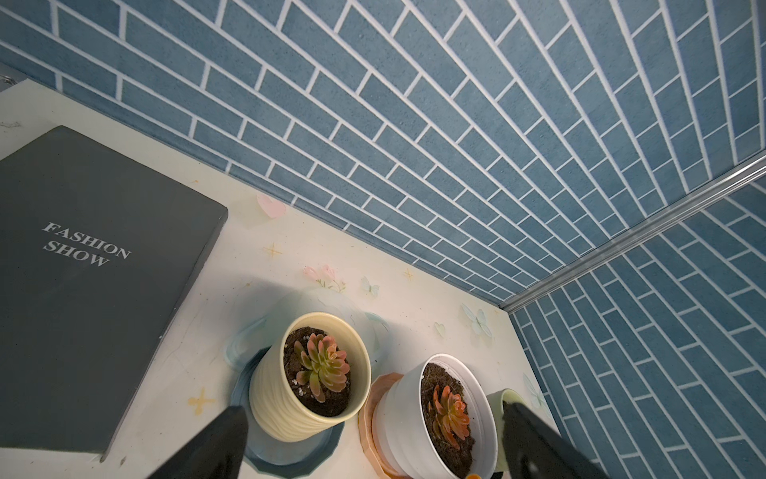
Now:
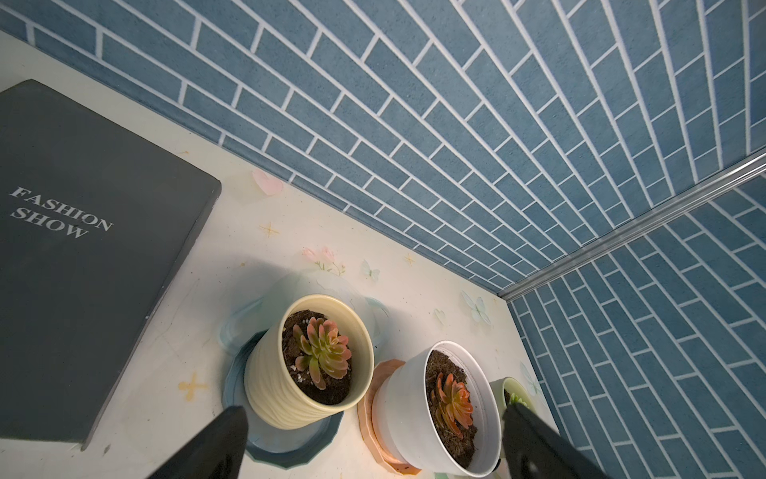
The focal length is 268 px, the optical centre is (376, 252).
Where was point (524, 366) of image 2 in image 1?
[527, 378]
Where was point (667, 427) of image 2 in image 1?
[673, 438]
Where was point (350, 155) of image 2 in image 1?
[348, 177]
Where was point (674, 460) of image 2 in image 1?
[683, 472]
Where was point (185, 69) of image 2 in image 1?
[195, 107]
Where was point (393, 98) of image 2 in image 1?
[387, 126]
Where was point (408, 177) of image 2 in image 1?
[405, 196]
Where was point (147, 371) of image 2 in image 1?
[160, 387]
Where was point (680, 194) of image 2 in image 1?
[673, 204]
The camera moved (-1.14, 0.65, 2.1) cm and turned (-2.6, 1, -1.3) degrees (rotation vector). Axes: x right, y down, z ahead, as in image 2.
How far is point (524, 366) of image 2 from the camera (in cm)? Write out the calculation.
Same point in image 1: (527, 378)
Lens distortion: small, but non-square pixels can throw off triangulation
Depth: about 75.4 cm
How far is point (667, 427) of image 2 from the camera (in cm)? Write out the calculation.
Same point in image 1: (673, 438)
Lens distortion: small, but non-square pixels can throw off triangulation
Depth: about 57.5 cm
